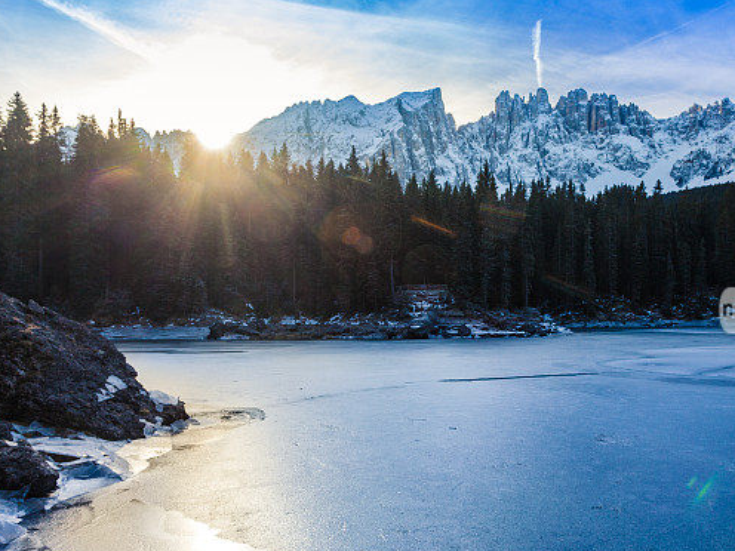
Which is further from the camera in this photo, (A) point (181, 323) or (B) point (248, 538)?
(A) point (181, 323)

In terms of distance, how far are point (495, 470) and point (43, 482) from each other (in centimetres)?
502

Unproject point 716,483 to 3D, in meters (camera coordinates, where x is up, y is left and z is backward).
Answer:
(-2.36, -3.95, -4.91)

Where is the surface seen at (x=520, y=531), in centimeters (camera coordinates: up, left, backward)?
(-231, -138, -417)

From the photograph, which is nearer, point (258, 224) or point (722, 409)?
point (722, 409)

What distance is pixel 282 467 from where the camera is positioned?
6676mm

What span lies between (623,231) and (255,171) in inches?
2095

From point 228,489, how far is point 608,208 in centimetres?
7459

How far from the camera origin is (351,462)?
678 centimetres

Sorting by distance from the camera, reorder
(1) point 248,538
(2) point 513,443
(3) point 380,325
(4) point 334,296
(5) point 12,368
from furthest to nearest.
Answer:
(4) point 334,296 > (3) point 380,325 > (5) point 12,368 > (2) point 513,443 > (1) point 248,538

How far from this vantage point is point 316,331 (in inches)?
1837

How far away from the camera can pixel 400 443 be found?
25.1 feet

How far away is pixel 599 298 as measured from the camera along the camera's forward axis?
63876mm

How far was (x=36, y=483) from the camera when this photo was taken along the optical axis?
5.86 metres

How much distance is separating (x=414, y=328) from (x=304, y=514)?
1539 inches

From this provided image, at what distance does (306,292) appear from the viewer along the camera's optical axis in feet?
198

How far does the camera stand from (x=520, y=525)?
430 cm

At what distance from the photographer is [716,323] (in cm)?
5252

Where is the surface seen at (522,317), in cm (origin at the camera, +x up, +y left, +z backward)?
(-464, -1709, -5227)

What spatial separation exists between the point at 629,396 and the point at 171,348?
95.5 feet

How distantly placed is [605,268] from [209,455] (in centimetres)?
6868

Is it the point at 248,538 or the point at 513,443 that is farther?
the point at 513,443

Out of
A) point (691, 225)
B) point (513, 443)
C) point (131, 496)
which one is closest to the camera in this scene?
point (131, 496)
